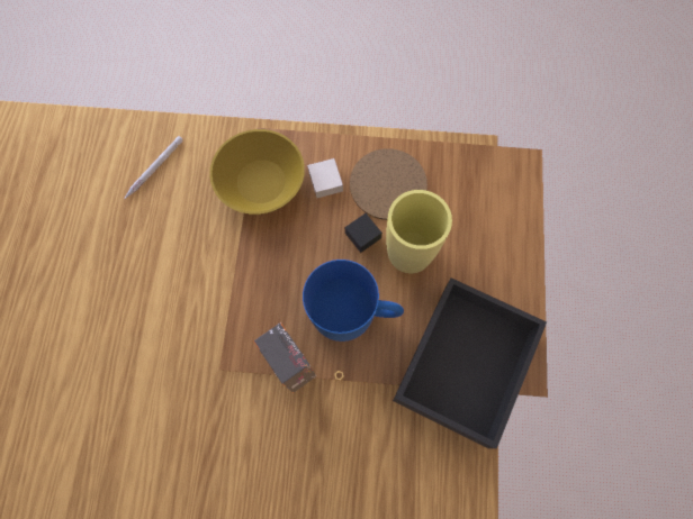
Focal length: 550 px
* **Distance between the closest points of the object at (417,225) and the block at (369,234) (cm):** 1.0
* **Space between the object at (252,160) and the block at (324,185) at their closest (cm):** 1.1
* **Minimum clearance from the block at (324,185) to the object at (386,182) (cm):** 0.9
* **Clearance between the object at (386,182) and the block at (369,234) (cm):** 0.7
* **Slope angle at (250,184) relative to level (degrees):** 0
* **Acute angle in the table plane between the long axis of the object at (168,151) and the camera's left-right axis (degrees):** 54
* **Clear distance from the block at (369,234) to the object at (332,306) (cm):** 3.7
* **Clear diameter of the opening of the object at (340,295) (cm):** 8.1
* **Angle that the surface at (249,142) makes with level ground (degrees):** 57
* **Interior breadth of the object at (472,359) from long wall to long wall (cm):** 10.6
